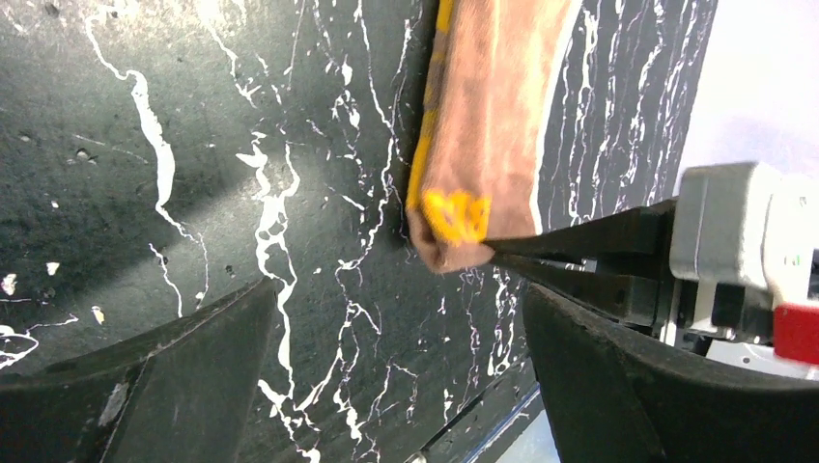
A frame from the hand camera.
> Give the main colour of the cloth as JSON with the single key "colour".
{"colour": "brownish pink"}
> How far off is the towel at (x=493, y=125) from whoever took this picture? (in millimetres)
270 mm
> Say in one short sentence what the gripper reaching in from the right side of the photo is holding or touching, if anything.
It is gripping the corner of a brownish-pink cloth.
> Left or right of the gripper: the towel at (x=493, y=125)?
Right
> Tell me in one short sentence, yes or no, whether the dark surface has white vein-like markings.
Yes, the dark surface has white vein-like markings.
